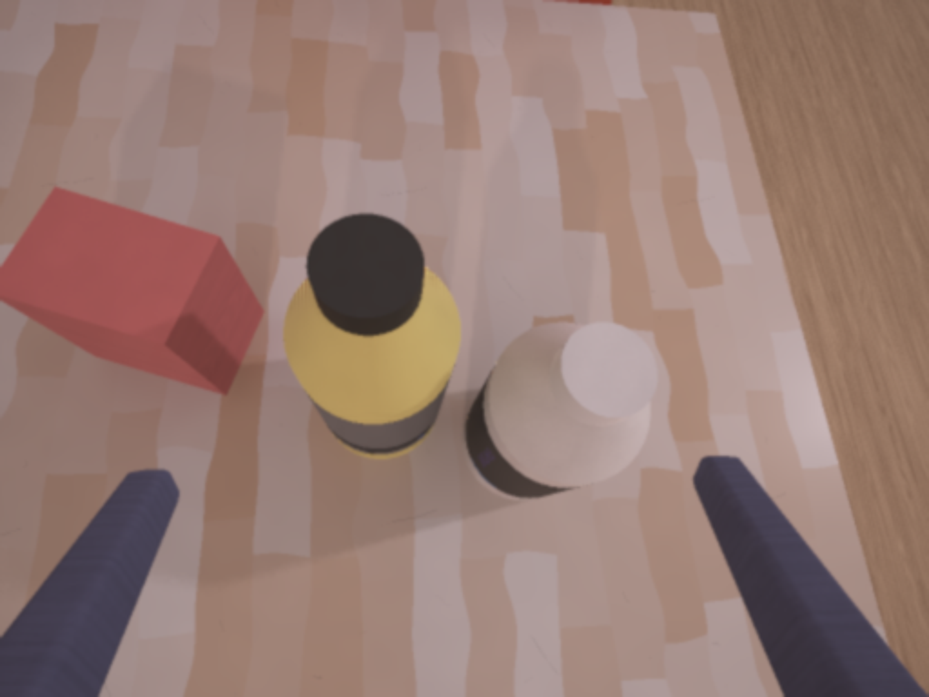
Operator: Teleop here — fingers closer to the block or the bottle located at 372,360? Answer in a sentence.
Robot: The hand is nearer to either the block or the bottle located at 372,360, and that one is the bottle.
Operator: The bottle located at 561,409 closer than 4.4 centimeters to the fingertips?
Robot: No
Operator: aim check on the spot at 543,66, tolerance 4 centimeters
Robot: No
Operator: Tell me the gap between the fingertips and the spot at 521,289. [cm] Tell me briefly.
Robot: Distance from the fingertips to the spot at 521,289: 22 centimeters.
Operator: left or right for the spot at 338,213
Answer in a sentence.
Robot: In this image, the spot at 338,213 sits on the gripper's left.
Operator: distance camera the spot at 338,213
[cm] Answer in a sentence.
Robot: The spot at 338,213 lies at roughly 31 centimeters from the camera.
Operator: How far should the end effector advance along its axis to be level with the spot at 543,66? [cm] Answer in a sentence.
Robot: The forward offset of the spot at 543,66 from the gripper's fingertips along the tool axis is 34 centimeters.
